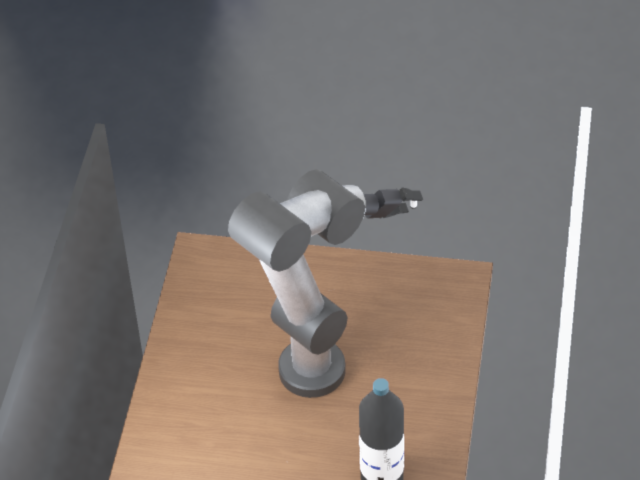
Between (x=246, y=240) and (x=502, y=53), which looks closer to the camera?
(x=246, y=240)

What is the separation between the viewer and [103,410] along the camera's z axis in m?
4.355

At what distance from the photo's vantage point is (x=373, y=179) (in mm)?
5675

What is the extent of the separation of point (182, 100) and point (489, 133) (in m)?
0.967

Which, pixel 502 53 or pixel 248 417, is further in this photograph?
pixel 502 53

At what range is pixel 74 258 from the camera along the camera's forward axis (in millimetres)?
3965

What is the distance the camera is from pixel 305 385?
397.5 cm

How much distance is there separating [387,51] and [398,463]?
2.508 m

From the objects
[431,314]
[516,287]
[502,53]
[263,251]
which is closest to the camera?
[263,251]

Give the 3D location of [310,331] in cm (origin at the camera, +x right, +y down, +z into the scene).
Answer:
(-1.9, 18.6, 383.6)

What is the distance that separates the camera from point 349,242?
551.0 cm

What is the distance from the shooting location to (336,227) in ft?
12.397

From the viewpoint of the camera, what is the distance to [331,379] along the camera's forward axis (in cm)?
398.3

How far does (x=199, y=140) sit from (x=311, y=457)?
82.16 inches

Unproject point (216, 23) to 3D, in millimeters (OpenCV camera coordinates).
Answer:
(-338, -706, 6163)

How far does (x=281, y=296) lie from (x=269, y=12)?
8.470 ft

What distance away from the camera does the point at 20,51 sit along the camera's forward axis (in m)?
6.104
